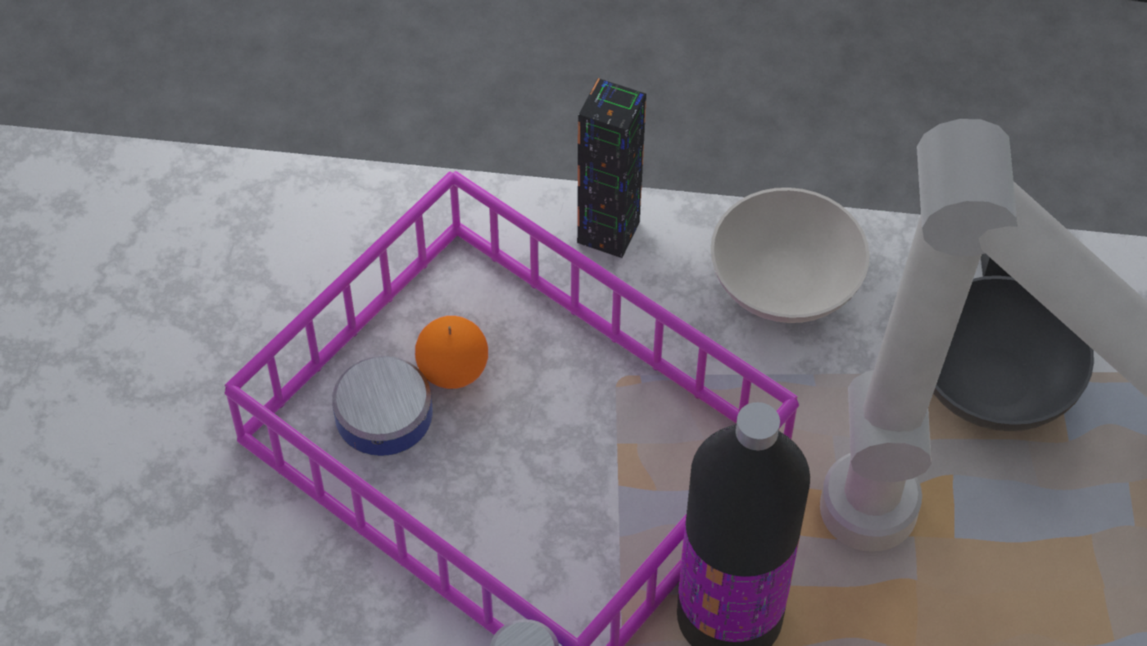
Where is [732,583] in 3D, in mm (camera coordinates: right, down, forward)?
(120, 197, 1618)

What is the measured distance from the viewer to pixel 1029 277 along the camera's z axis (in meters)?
1.421

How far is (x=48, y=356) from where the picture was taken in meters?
1.897

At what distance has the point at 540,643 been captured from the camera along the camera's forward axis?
5.251 ft

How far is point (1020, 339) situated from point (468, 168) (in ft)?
4.334

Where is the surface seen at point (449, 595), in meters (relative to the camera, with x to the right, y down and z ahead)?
(-0.102, 0.224, 1.755)

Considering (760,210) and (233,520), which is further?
(760,210)

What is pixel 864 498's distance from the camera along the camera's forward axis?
1754 mm

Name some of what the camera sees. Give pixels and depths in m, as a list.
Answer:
- bottle [741, 532]: 1.549 m
- bowl [1011, 360]: 1.893 m

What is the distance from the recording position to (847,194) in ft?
10.022

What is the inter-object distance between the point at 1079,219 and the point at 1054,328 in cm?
119.3

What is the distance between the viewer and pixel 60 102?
10.312 ft

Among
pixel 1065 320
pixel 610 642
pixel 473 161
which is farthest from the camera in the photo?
pixel 473 161

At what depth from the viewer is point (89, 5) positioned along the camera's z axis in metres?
3.247

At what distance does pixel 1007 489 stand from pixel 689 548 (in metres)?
0.345

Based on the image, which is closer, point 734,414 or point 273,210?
point 734,414

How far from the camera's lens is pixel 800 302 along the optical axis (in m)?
1.926

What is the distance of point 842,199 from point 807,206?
111.3cm
